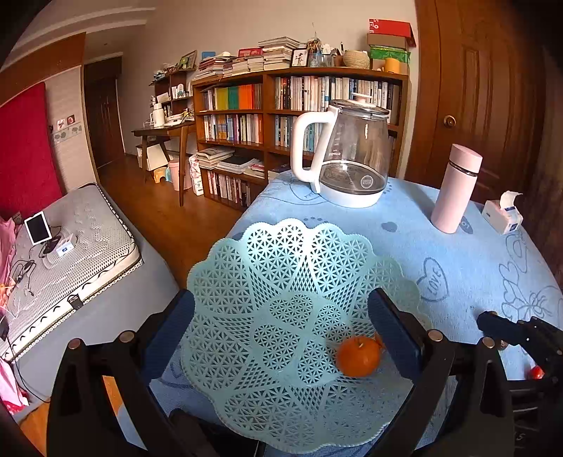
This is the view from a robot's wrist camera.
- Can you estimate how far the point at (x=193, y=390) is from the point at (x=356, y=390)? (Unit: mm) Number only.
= 137
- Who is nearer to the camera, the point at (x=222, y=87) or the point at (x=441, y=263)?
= point at (x=441, y=263)
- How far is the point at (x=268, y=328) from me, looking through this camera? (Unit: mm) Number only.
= 191
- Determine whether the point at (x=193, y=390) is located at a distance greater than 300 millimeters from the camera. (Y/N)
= N.
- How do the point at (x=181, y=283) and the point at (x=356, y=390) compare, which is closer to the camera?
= point at (x=356, y=390)
